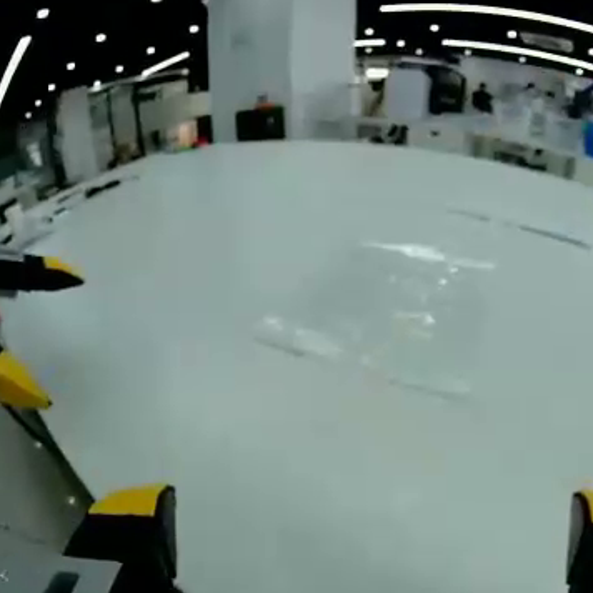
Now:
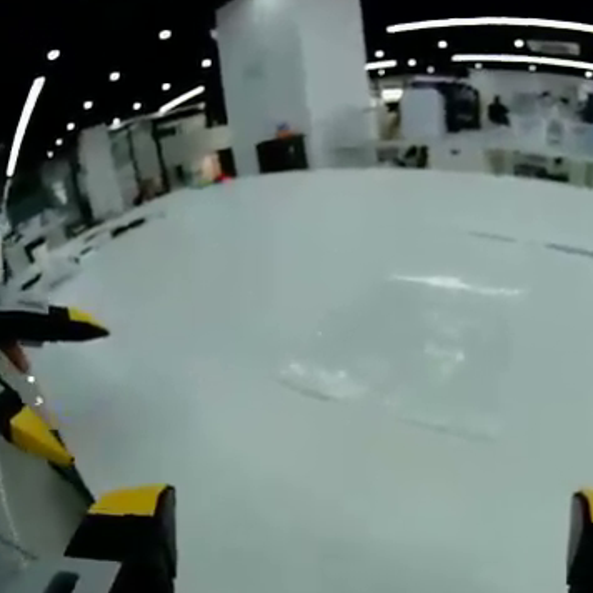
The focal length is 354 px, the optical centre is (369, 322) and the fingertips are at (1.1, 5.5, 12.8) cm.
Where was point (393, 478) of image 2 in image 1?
[370, 436]
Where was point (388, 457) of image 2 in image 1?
[364, 415]
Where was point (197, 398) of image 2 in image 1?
[172, 352]
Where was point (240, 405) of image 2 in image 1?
[215, 360]
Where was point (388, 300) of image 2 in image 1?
[365, 266]
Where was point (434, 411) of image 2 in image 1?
[410, 373]
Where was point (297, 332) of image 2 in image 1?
[272, 292]
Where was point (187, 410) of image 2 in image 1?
[162, 364]
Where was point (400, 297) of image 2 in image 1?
[377, 263]
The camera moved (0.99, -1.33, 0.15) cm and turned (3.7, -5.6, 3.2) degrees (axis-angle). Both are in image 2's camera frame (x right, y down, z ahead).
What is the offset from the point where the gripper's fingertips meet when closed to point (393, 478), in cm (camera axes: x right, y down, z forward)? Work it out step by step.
Match in image 1: (370, 436)
Lens distortion: too large to triangulate
Depth ≈ 19.7 cm
Right of the camera ≈ 1.5 cm
Down from the camera ≈ 9.4 cm
Offset = (right, down, depth) − fingertips = (1.5, 9.4, 19.7) − (1.1, 5.5, 12.8) = (0.4, 3.9, 6.9) cm
Is that point where the fingertips would close? no
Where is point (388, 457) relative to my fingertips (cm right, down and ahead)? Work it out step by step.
Match in image 1: (364, 415)
Lens distortion: too large to triangulate
Depth ≈ 21.1 cm
Right of the camera ≈ 1.2 cm
Down from the camera ≈ 8.5 cm
Offset = (right, down, depth) − fingertips = (1.2, 8.5, 21.1) − (1.1, 5.5, 12.8) = (0.1, 3.0, 8.3) cm
Is that point where the fingertips would close? no
